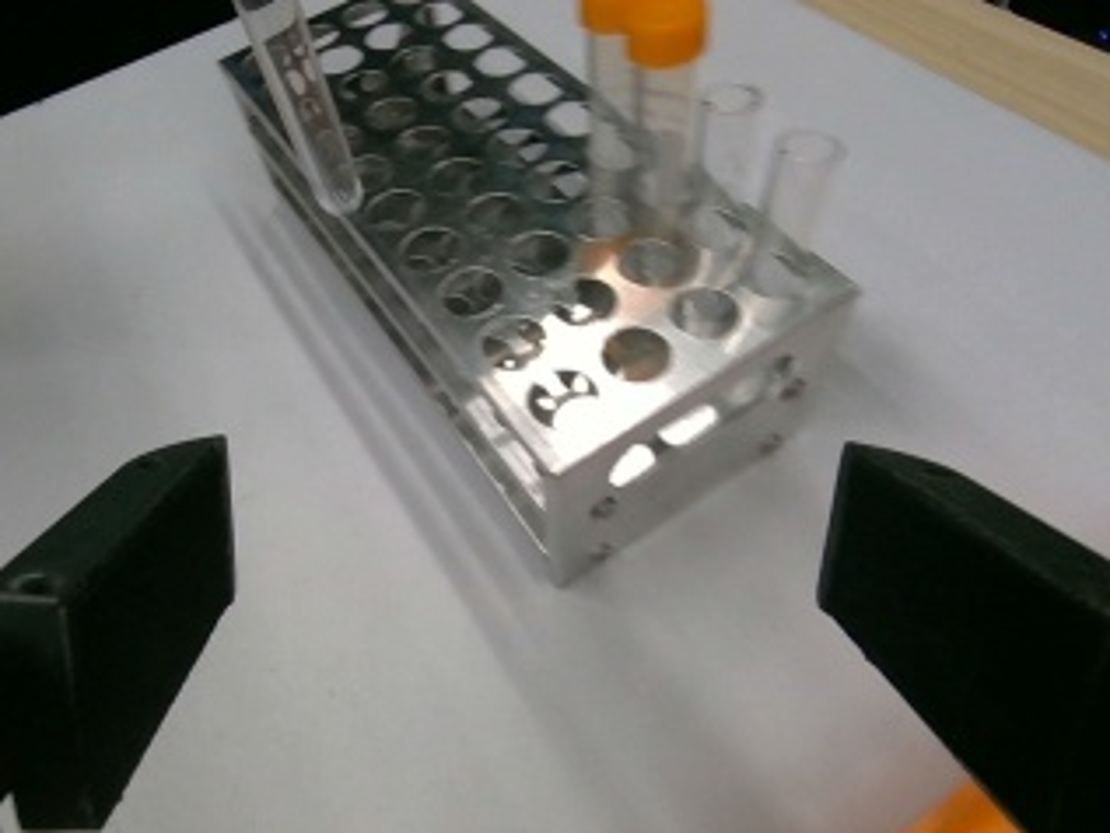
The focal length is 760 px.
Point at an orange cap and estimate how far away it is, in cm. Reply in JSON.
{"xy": [656, 40], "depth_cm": 19.2}
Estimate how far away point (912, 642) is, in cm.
8.3
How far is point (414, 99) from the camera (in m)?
0.28
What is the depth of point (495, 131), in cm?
26.2
